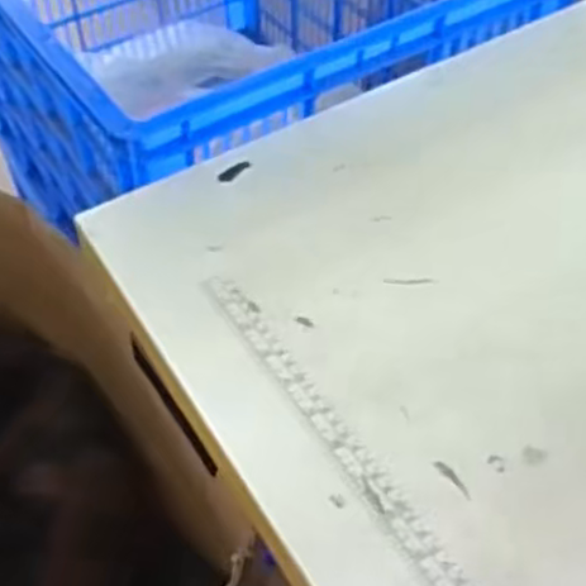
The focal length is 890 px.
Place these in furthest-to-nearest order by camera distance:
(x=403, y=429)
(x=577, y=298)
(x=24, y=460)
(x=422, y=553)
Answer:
(x=24, y=460), (x=577, y=298), (x=403, y=429), (x=422, y=553)

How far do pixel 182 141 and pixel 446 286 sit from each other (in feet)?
0.788

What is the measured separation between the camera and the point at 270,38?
4.788 feet

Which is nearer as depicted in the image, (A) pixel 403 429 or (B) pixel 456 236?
(A) pixel 403 429

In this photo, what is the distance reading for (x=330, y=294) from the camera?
23.77 inches

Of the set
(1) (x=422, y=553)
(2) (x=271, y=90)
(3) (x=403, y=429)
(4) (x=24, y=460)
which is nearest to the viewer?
(1) (x=422, y=553)

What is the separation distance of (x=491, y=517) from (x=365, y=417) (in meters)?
0.091

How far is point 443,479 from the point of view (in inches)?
19.89

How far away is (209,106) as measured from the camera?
0.688m

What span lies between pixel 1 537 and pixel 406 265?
26.91 inches

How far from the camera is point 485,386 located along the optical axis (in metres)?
0.548

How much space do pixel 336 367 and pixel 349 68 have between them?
0.965ft

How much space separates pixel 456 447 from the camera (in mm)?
519

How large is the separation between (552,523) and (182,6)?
111.4 cm

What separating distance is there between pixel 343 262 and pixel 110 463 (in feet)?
1.631

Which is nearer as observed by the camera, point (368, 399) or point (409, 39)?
point (368, 399)

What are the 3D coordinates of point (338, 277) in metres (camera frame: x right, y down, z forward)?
(0.031, -0.011, 0.614)

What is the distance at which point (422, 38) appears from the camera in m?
0.762

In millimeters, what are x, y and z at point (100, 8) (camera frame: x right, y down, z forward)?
(-291, -431, 1303)

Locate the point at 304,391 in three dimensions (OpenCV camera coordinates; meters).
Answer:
(0.007, 0.060, 0.549)

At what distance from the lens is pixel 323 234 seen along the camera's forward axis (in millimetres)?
640

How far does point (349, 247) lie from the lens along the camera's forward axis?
633mm
